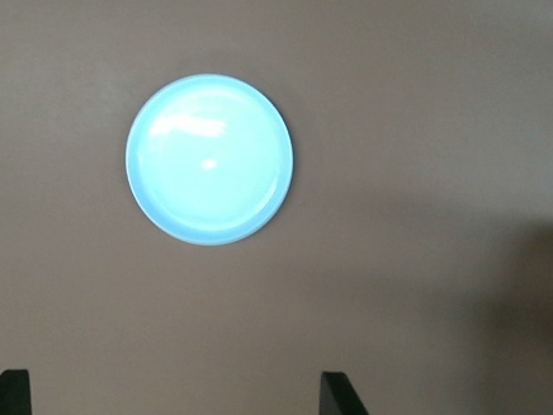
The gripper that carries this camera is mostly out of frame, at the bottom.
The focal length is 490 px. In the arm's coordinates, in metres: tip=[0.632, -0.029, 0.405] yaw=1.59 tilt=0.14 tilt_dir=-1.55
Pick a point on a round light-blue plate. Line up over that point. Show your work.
Round light-blue plate: pixel (209, 159)
Going straight down, the gripper lands at: (244, 237)
Error right in the picture ≈ -0.037 m
Error up in the picture ≈ 0.088 m
Picture right, in the arm's axes = (cos(yaw), sin(yaw)) = (cos(1.59), sin(1.59)) = (-0.019, 1.000)
Picture up, in the arm's axes = (-sin(yaw), cos(yaw)) = (-1.000, -0.019)
Move = error right × picture right + error up × picture up = -0.037 × (-0.019, 1.000) + 0.088 × (-1.000, -0.019) = (-0.087, -0.039) m
Goal = tip + move = (0.632, -0.029) + (-0.087, -0.039) = (0.545, -0.068) m
Distance to move = √((-0.087)² + (-0.039)²) = 0.095 m
Lined up to begin with (within 0.02 m)? 0.095 ≥ 0.02, so no
